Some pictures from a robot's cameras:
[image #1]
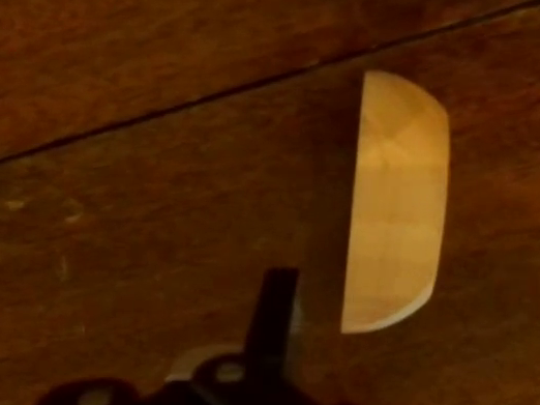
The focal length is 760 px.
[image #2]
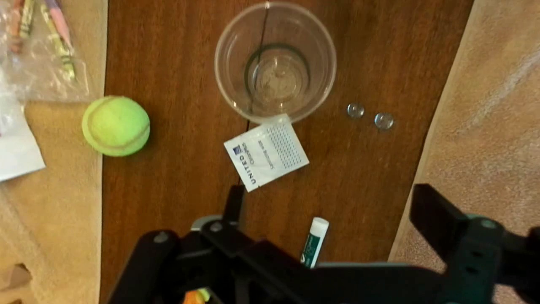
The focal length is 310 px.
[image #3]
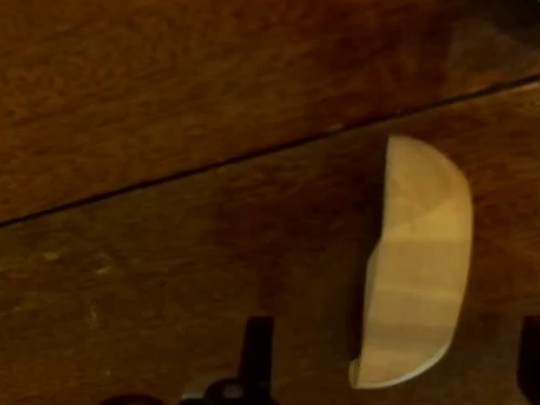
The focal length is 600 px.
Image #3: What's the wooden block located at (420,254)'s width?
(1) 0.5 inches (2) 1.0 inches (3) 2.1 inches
(2)
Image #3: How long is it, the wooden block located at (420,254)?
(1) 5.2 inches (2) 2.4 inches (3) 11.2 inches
(2)
